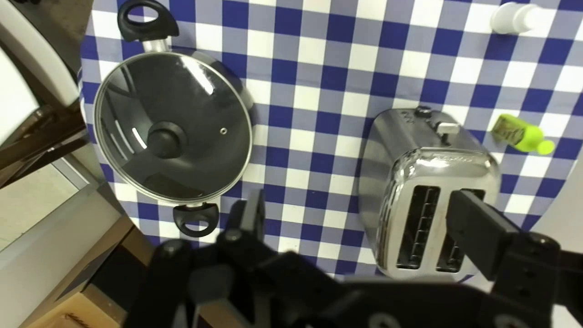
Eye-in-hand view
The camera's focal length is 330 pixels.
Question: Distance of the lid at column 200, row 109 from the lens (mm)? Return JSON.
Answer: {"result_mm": 480}

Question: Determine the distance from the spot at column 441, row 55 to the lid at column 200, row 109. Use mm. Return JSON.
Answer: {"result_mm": 390}

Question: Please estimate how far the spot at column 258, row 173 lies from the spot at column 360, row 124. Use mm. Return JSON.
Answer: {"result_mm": 211}

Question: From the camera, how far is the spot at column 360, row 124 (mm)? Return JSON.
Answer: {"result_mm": 592}

